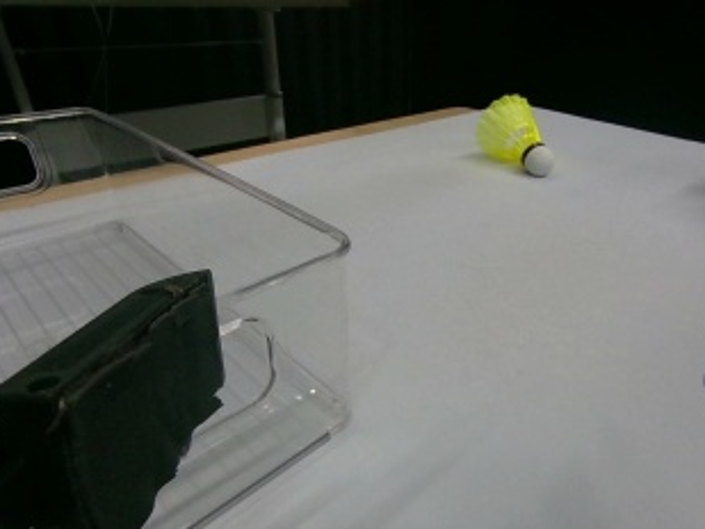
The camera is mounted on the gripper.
[request] what depth is the shuttlecock at
a. 25 cm
b. 46 cm
[reply] b.
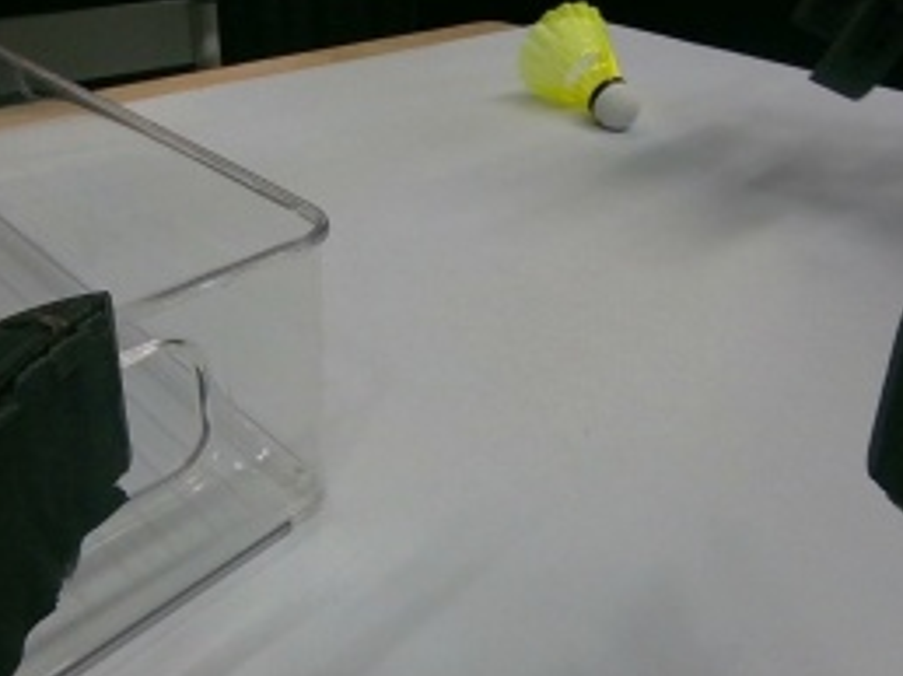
[request] what depth is the shuttlecock at
a. 23 cm
b. 16 cm
c. 32 cm
d. 46 cm
[reply] d.
